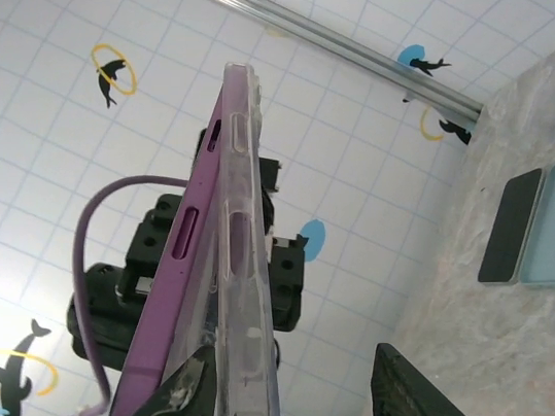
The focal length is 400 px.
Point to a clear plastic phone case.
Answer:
(244, 280)

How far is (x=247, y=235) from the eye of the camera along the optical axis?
0.112m

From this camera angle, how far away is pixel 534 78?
0.603 m

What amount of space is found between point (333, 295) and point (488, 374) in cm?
35.6

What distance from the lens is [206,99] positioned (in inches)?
30.73

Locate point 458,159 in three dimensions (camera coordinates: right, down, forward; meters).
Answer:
(0.368, -0.099, 0.810)

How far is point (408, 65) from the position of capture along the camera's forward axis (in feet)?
2.583

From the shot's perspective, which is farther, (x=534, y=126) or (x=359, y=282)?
(x=359, y=282)

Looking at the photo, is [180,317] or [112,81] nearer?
[180,317]

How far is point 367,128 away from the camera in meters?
0.800

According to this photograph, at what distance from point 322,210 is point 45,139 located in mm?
526

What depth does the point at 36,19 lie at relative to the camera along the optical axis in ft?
2.526

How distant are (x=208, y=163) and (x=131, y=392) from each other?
8.2cm

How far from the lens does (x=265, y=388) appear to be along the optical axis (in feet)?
0.303

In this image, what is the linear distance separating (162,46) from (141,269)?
672 mm

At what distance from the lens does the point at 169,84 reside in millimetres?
778

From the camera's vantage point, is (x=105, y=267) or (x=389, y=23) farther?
(x=389, y=23)

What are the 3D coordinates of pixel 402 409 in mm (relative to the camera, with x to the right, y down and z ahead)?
(22, 35, 69)
